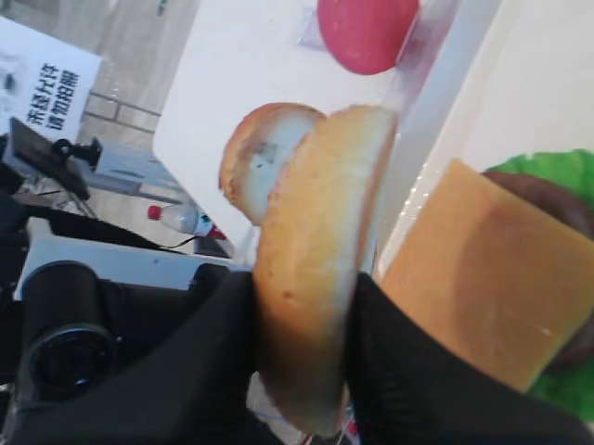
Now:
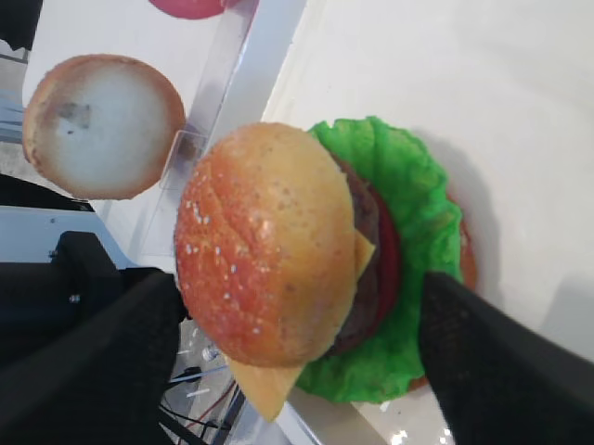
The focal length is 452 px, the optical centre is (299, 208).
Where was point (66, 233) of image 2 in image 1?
[204, 265]
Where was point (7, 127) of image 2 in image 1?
[116, 175]
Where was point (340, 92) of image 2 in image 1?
[518, 131]
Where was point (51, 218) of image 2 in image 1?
[154, 258]
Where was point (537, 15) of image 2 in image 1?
out of view
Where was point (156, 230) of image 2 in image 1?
hidden
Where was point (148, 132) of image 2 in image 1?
hidden
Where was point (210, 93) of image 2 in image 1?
hidden
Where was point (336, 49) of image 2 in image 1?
[513, 94]
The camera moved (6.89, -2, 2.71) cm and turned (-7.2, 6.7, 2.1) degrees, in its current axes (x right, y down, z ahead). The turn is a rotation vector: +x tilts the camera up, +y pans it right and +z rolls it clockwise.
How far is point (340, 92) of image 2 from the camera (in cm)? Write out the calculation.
Match in image 1: (518, 131)
Lens distortion: small
Without the rotation = (518, 131) rotated by (7.2, -6.7, -2.1) degrees = (457, 69)
Disparity in x = 457 − 340 = 117 px
Pixels from centre = 457 − 299 = 158 px
Depth = (focal length × move right − pixels from centre × move ahead) / disparity = (452 × 6.89 − 158 × 2.71) / 117 = (3114.28 − 428.18) / 117 = 2686.1 / 117 = 23.0 cm
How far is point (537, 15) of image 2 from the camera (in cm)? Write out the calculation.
Match in image 1: out of view, so can't triangulate
Depth by eye ≈ 16.6 cm
